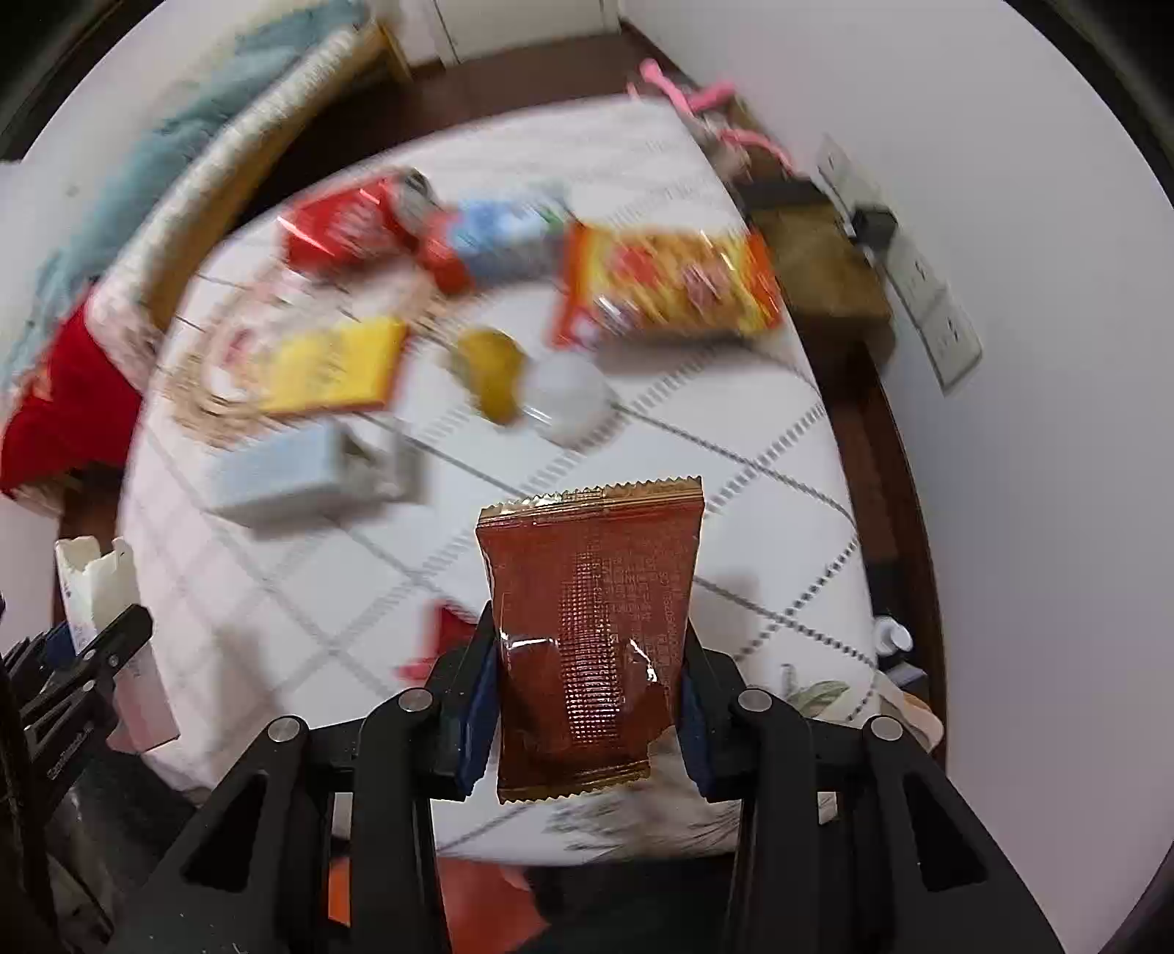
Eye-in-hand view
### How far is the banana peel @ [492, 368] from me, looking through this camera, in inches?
7.9 in

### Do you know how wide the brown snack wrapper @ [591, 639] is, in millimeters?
41 mm

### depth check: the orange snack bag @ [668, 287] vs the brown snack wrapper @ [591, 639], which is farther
The orange snack bag

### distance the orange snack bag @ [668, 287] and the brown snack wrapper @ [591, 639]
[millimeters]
167 mm

